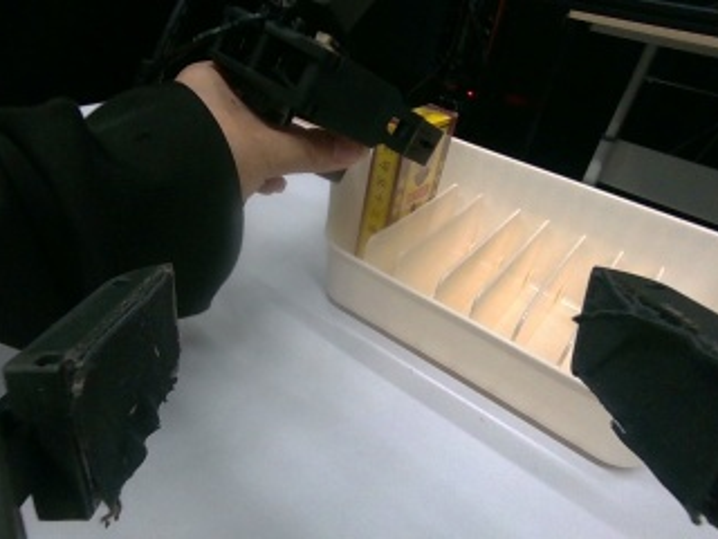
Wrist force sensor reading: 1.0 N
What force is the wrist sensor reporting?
The wrist force sensor is reporting 1.0 N.
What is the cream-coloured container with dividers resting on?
It is resting on a white tabletop.
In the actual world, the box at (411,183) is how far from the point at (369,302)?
8.3 cm
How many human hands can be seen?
One hand.
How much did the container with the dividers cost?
The photo can't tell me what the container cost.
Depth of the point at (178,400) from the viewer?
25.6 cm
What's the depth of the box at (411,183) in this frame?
32.4 cm
